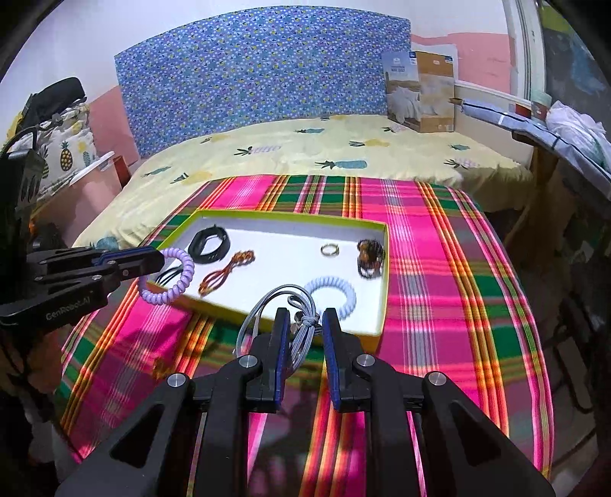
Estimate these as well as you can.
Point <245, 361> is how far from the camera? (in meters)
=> roughly 0.078 m
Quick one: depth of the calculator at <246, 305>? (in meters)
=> not in frame
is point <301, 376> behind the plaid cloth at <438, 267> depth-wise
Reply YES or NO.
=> NO
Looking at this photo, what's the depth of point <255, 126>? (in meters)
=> roughly 1.234 m
